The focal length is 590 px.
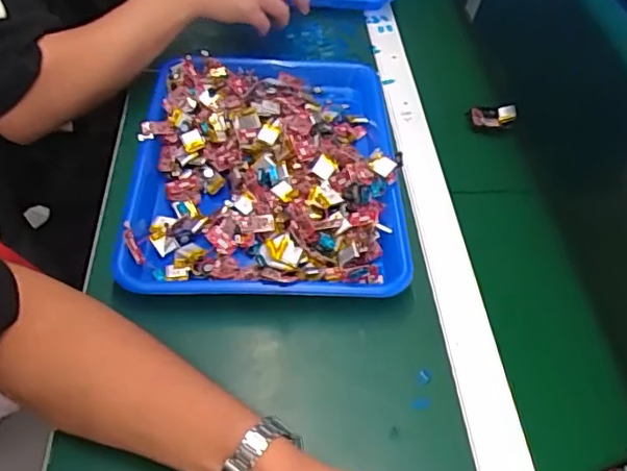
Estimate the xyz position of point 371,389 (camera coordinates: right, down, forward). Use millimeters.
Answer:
(44, 118, 454)

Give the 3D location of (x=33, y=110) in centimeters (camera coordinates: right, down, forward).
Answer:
(-28.5, -12.7, 60.1)

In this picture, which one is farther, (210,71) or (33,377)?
(210,71)

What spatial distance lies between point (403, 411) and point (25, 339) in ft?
0.885

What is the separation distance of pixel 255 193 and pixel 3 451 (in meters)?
0.853

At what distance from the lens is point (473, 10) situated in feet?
4.590

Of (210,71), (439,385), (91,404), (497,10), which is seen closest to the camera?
(91,404)

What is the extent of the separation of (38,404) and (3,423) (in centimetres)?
85.7

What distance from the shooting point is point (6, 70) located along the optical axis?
566 millimetres

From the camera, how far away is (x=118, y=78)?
62.8cm

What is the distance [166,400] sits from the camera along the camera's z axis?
37.0cm

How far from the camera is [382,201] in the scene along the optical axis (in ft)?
1.793

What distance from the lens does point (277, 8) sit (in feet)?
2.217

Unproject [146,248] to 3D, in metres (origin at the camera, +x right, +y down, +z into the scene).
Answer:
(-0.143, 0.011, 0.504)

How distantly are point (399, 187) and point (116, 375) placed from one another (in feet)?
1.008

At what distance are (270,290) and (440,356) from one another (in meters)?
0.145

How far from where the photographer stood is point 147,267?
0.498 metres

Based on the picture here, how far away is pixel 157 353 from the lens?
40.1 centimetres

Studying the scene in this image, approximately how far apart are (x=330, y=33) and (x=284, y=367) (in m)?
0.495

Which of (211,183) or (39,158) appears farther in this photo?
(39,158)

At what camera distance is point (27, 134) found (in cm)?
61.6

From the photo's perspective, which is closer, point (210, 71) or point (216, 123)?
point (216, 123)

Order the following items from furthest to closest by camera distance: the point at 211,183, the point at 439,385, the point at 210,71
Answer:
the point at 210,71 → the point at 211,183 → the point at 439,385
